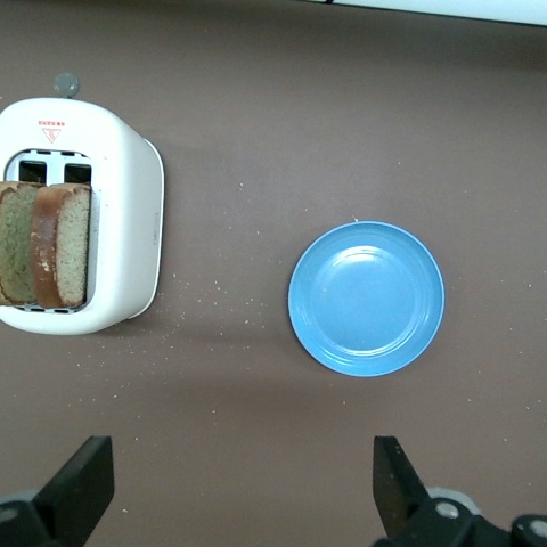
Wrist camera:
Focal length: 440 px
To grasp the blue plate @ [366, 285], the jaws have to slide right.
My fingers reach the bread slice @ [59, 228] once I move 15.5 centimetres left, 8.5 centimetres up and 18.5 centimetres forward.
The remaining forward travel before the fingers are even with the blue plate is 41.4 centimetres.
